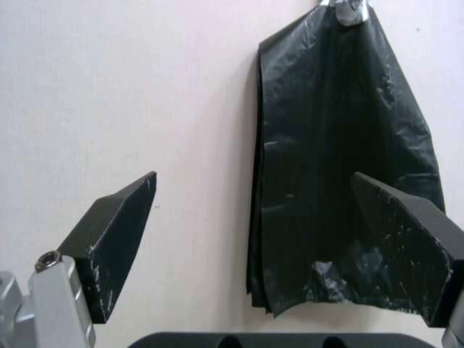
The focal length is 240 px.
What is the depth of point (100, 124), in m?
0.34
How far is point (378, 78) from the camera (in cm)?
36.2
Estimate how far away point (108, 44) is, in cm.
33.2
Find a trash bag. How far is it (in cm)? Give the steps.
Location: (339, 111)
Edges: (254, 158), (438, 167)
Span in pixels = sqrt((438 - 254)**2 + (167 - 158)**2) = 184 px
Actual span ~ 28.3 cm
Distance = focal length * actual span / span in pixels = 240 * 28.3 / 184 = 36.9 cm
